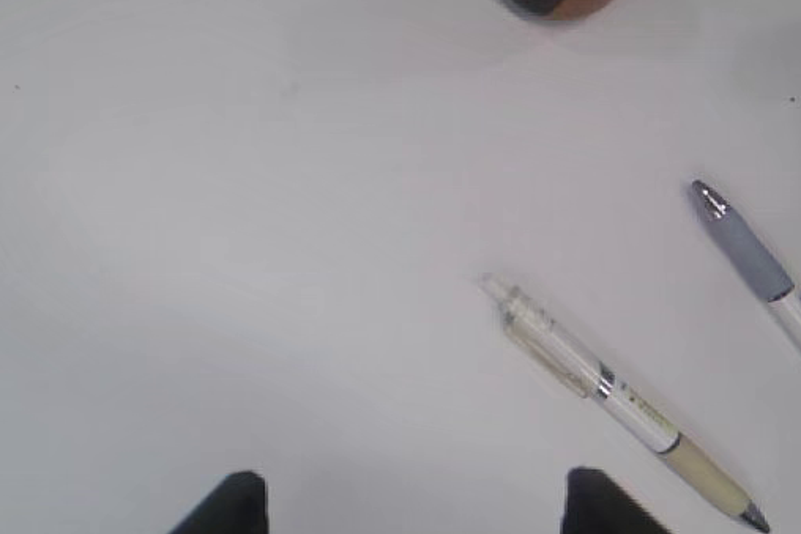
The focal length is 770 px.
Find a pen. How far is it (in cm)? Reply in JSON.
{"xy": [530, 325], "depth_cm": 28.1}
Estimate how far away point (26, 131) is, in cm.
25.9
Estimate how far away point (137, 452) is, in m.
0.263
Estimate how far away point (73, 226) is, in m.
0.261
